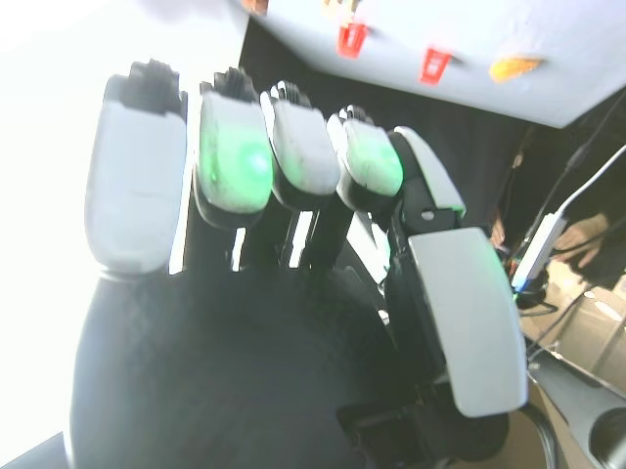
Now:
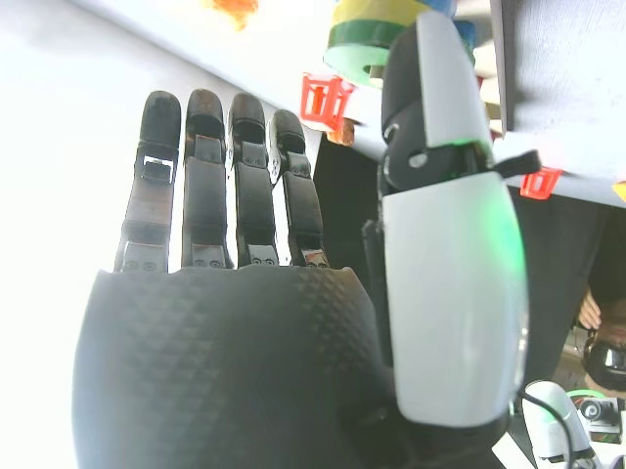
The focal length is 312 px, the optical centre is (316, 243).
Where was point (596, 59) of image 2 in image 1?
out of view
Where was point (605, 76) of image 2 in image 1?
out of view
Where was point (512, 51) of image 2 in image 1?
out of view
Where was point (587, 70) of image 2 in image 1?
out of view
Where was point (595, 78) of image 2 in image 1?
out of view
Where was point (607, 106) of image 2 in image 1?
out of view
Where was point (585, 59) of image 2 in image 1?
out of view
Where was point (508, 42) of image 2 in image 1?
out of view
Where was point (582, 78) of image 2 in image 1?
out of view
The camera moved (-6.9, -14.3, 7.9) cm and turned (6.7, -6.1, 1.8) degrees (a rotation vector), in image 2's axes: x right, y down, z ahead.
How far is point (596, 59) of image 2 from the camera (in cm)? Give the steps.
Same point in image 1: out of view, so can't triangulate
Estimated depth: about 14.1 cm
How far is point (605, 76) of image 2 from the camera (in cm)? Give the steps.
Same point in image 1: out of view, so can't triangulate
Estimated depth: about 15.3 cm
